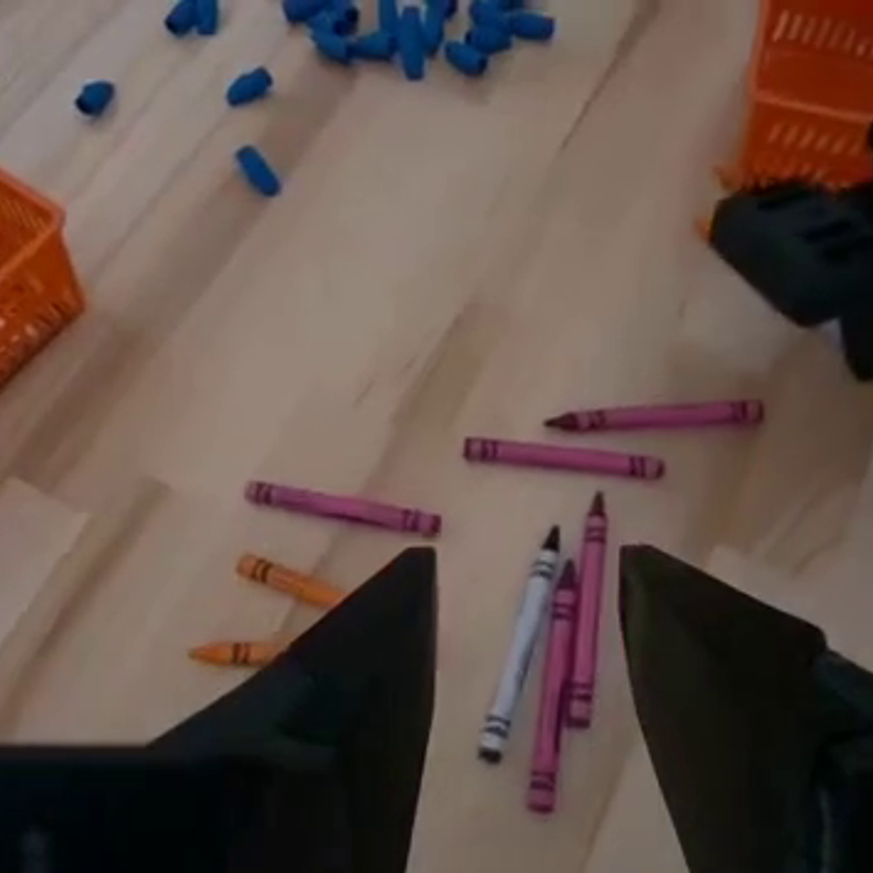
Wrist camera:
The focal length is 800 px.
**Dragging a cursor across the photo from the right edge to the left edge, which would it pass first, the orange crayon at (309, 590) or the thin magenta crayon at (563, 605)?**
The thin magenta crayon

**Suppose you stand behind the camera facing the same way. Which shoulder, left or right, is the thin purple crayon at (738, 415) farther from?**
Left

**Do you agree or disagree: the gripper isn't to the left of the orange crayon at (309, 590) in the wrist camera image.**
Agree

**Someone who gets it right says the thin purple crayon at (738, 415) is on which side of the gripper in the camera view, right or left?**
Right

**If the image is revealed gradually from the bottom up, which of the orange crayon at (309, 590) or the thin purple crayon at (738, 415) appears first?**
The orange crayon

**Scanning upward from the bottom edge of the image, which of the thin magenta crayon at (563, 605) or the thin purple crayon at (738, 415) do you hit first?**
The thin magenta crayon

